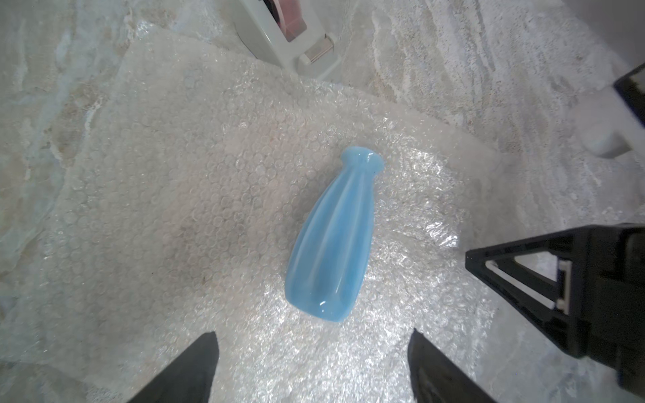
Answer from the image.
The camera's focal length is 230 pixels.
| the grey tape dispenser at (286, 34) lateral displacement | left 2.6 cm |
| the bubble wrap at (175, 209) left/right of gripper | left |
| EE vertical move in image to aim at the grey tape dispenser at (286, 34) | up |
| end effector to the grey tape dispenser at (286, 34) axial | 17.1 cm |
| the bubble wrap at (175, 209) range from camera | 20.6 cm |
